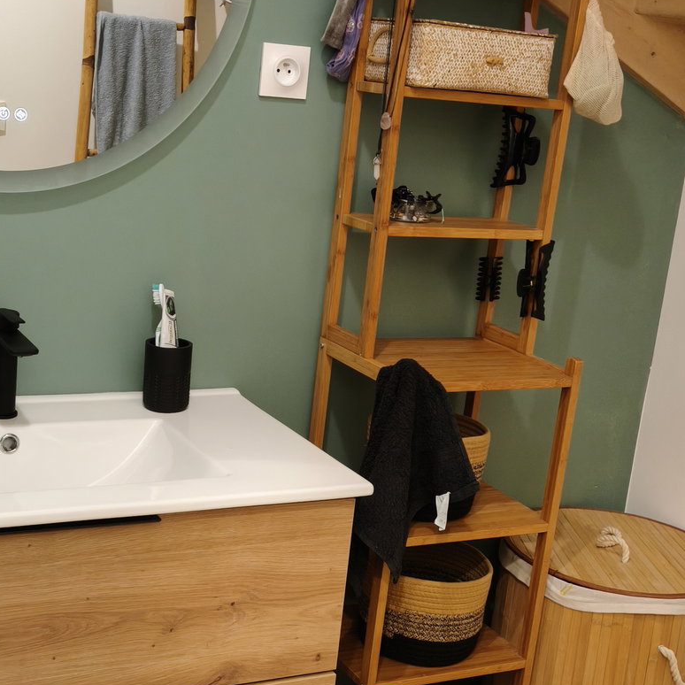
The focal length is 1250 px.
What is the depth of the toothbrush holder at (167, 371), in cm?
193.7
